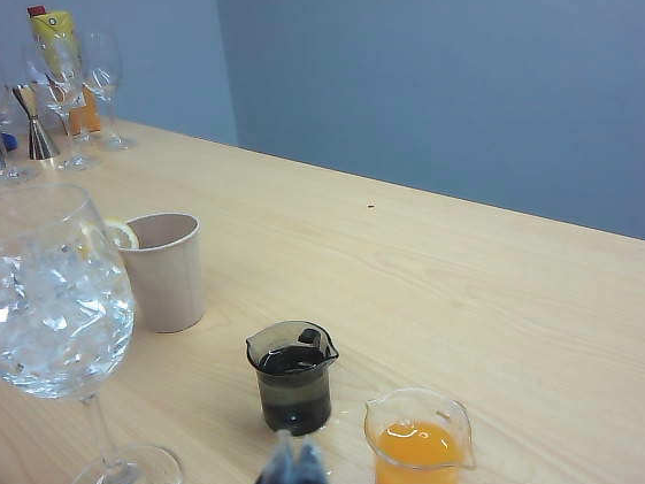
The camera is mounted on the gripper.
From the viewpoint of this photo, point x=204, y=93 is 248.9 cm away.
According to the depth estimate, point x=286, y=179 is 81.9 cm from the camera.
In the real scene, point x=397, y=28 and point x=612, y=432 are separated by 170.4 cm, point to point.
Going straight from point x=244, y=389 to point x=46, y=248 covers 20.9 cm.
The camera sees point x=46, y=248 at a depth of 25.4 cm.
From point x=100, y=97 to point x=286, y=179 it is 42.4 cm.
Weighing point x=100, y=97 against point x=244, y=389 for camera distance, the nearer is point x=244, y=389.
